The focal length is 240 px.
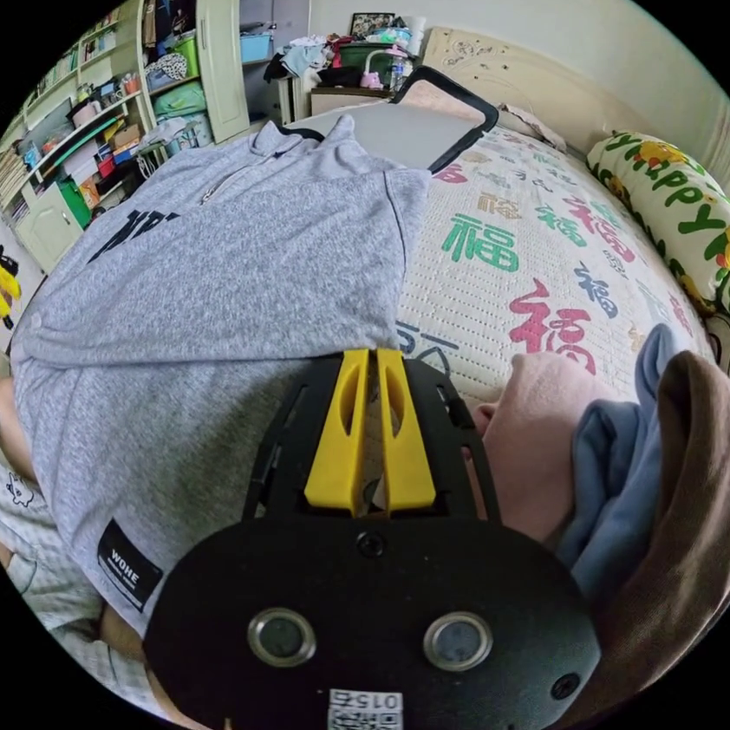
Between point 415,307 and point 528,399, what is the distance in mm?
139

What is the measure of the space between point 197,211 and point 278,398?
29.8 cm

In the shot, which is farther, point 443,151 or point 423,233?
point 443,151

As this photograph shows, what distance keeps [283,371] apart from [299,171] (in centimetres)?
34.4

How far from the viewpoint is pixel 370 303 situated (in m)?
0.190

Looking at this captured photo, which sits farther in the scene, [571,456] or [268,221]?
[268,221]

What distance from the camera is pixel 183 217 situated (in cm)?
24.2

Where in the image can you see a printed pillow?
[687, 230]

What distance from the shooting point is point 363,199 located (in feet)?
0.870

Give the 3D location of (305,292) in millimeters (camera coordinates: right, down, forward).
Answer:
(-52, -63, 203)

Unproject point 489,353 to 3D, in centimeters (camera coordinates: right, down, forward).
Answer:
(11.4, -1.0, 20.5)

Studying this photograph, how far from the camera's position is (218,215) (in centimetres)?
24.7

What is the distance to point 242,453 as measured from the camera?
6.06 inches

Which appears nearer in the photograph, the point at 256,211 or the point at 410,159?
the point at 256,211

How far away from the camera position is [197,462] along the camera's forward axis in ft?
0.477

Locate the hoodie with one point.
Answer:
(218, 282)

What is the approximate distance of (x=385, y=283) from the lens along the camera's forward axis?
206 millimetres

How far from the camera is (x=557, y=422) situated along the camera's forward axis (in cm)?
10.7

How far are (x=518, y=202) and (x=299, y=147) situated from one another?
1.454 ft
